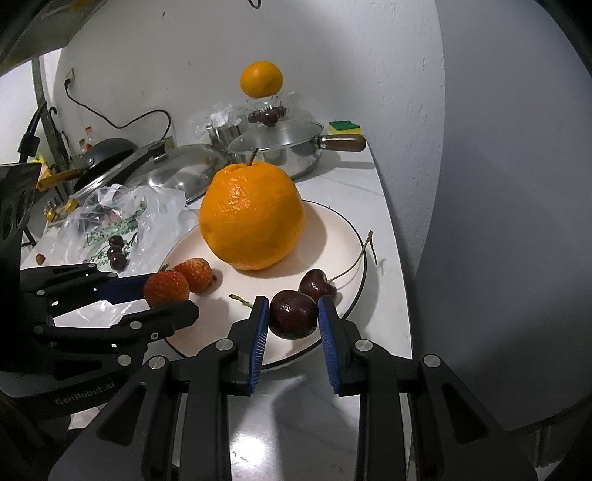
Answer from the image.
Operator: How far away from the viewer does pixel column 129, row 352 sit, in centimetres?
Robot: 8.0 centimeters
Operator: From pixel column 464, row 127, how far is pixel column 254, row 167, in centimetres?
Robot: 33.9 centimeters
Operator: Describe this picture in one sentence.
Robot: A black gripper reaches toward fruit on a pale, dark-rimmed plate, with pots, a pan and clear plastic bags on the white counter behind it.
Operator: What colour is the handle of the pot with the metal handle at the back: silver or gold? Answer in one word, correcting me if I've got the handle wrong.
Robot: Brown
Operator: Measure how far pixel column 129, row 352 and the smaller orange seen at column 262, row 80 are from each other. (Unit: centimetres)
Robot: 49.1 centimeters
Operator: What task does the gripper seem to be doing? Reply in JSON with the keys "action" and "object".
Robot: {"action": "picking up", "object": "cherry"}
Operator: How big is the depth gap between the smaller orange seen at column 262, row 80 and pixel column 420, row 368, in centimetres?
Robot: 32.0 centimeters
